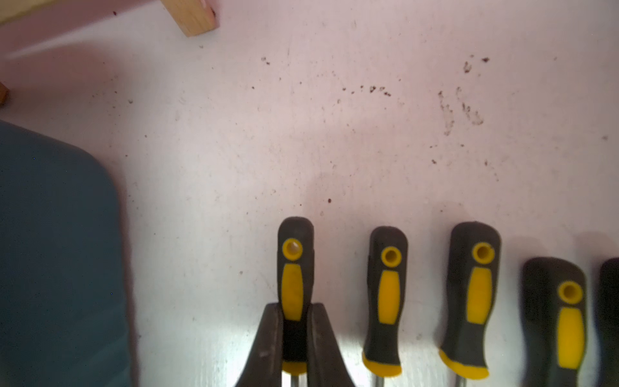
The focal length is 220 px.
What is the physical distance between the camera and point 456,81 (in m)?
0.114

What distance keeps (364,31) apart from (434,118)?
0.060m

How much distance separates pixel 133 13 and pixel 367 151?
0.562 feet

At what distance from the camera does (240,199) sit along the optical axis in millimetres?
123

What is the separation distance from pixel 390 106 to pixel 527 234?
8.8 cm

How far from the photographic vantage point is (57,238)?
0.321 feet

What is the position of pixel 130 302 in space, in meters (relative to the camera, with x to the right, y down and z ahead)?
(-0.100, 0.060, 0.126)

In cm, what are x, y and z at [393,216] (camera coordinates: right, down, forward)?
(4.8, 1.1, 11.2)

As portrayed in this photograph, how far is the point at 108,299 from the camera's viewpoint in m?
0.114

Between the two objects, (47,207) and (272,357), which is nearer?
(272,357)

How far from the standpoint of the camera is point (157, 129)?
133mm

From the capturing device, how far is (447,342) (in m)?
0.098

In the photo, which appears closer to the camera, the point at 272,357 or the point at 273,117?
the point at 272,357

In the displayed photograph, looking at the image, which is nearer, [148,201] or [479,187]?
[479,187]

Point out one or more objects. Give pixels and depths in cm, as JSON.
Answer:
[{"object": "wooden stand", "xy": [192, 17], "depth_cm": 12.3}]

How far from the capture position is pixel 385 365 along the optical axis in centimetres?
9.3

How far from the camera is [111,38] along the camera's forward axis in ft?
0.465

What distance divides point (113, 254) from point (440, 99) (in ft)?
0.641
